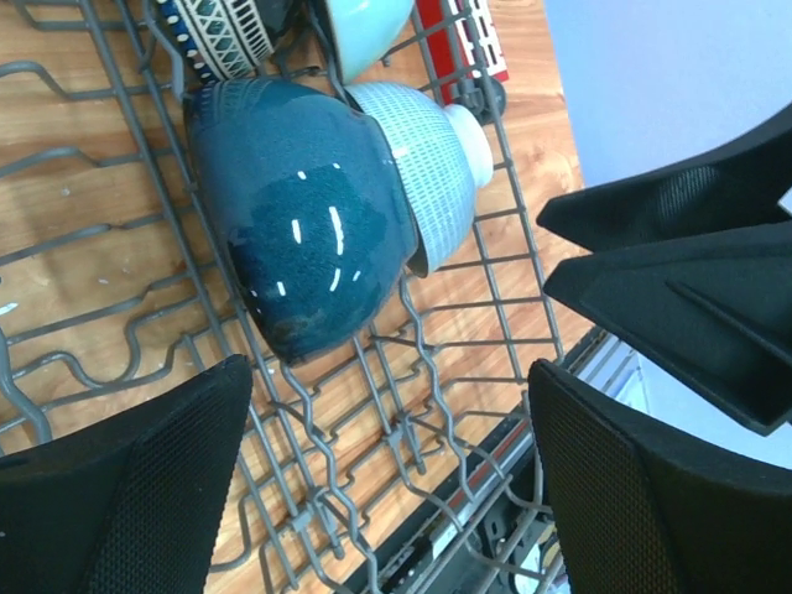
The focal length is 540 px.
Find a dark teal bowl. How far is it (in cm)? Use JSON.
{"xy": [301, 194], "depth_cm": 17.8}
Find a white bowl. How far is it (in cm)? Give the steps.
Pixel: (436, 136)
Edge pixels: (407, 86), (461, 242)
Span in pixels = √((461 - 407)² + (242 - 86)²) = 165 px
Real span ≈ 8.1 cm
Distance from the camera = focal length × real span / span in pixels = 540 × 8.1 / 165 = 26.5 cm
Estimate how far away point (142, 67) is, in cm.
24.7
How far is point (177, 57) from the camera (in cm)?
19.7
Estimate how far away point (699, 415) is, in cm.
69.6
